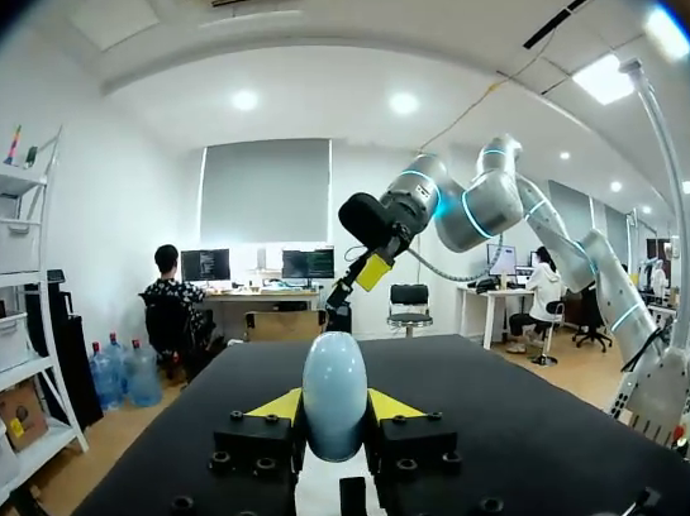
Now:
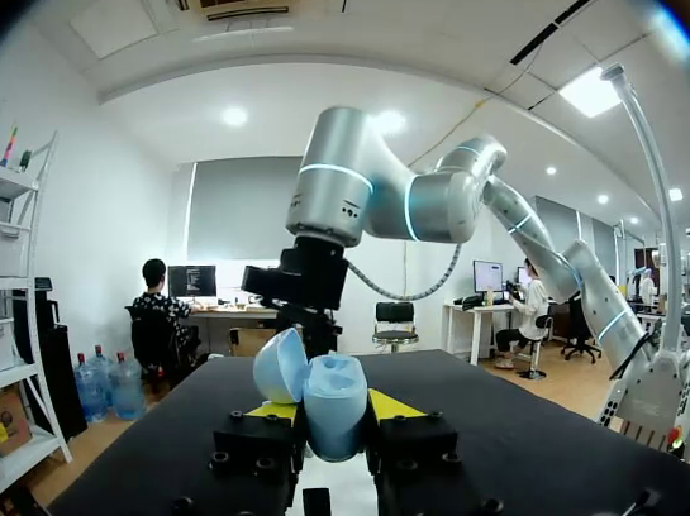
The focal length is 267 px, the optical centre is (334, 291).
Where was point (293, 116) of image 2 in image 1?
[304, 99]
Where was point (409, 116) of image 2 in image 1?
[422, 99]
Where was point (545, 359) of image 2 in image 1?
[556, 346]
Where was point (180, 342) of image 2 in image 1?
[195, 326]
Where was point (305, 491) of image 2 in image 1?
[342, 480]
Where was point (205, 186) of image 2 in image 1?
[217, 171]
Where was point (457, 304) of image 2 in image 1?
[471, 287]
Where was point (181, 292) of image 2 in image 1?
[195, 277]
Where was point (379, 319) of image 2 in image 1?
[393, 301]
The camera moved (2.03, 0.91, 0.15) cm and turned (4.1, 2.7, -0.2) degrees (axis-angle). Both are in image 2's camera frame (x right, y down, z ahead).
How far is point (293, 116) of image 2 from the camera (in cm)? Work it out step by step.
Match in image 1: (304, 99)
Lens distortion: too large to triangulate
Estimated depth ~ 204.0 cm
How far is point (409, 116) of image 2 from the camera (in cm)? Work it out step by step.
Match in image 1: (422, 99)
Lens distortion: too large to triangulate
Estimated depth ~ 197.7 cm
